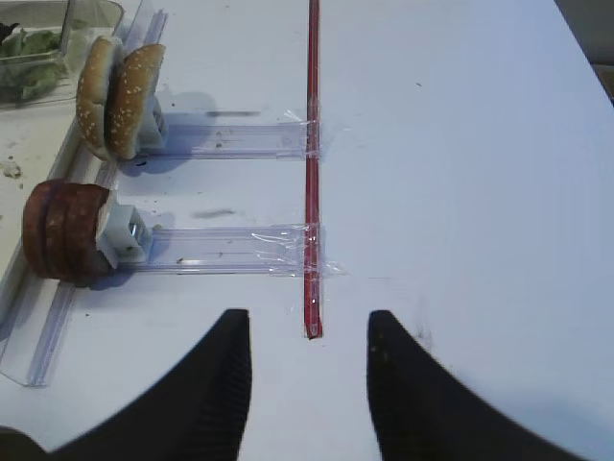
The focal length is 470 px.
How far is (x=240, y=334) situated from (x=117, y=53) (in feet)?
0.967

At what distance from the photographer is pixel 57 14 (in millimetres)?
496

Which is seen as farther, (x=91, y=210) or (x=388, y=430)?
(x=91, y=210)

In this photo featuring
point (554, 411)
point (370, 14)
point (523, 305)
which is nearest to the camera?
point (554, 411)

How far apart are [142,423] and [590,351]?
301 millimetres

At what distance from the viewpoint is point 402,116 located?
1.372 feet

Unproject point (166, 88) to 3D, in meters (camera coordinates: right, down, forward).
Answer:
(-0.135, -0.120, 0.443)

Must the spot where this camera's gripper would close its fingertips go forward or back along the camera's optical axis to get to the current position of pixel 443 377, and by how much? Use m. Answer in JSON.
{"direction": "back", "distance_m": 0.034}

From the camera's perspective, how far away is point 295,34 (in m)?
0.494

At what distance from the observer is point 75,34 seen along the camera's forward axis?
0.478 meters

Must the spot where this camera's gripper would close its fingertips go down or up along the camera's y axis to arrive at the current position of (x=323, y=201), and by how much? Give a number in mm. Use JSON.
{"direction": "up", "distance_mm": 45}

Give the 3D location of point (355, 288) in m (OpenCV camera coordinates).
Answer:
(0.031, 0.049, 0.319)

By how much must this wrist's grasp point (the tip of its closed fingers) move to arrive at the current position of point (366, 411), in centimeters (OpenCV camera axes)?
(3.3, 8.0, 15.3)

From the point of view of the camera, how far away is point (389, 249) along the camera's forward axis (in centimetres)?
33.7

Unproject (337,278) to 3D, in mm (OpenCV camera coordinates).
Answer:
(19, 43, 324)

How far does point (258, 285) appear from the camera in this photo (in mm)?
321

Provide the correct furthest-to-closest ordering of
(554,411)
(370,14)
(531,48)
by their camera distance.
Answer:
(370,14), (531,48), (554,411)

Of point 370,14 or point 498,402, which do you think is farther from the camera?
point 370,14

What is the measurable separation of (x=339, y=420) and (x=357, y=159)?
0.203 m

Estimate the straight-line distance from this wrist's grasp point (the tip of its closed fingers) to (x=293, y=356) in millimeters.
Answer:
181

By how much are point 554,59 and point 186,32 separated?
374mm

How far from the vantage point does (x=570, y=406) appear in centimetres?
27.2

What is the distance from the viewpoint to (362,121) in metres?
0.415

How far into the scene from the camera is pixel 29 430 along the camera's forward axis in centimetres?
26.9

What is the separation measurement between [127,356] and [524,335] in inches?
9.81

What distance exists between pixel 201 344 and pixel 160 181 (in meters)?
0.301

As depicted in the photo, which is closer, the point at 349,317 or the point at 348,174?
the point at 349,317
